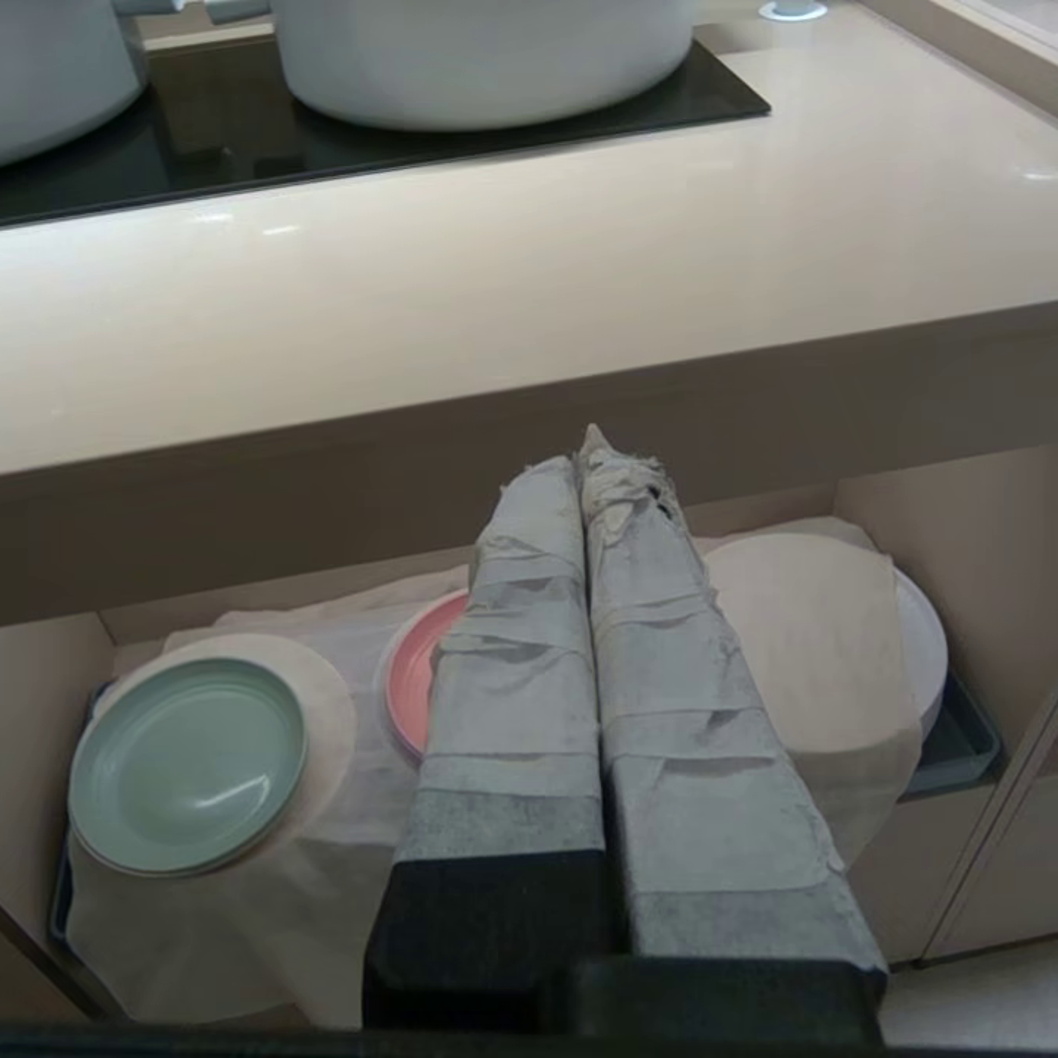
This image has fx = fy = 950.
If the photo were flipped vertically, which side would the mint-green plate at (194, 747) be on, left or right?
left

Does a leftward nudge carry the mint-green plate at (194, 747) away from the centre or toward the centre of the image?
away from the centre

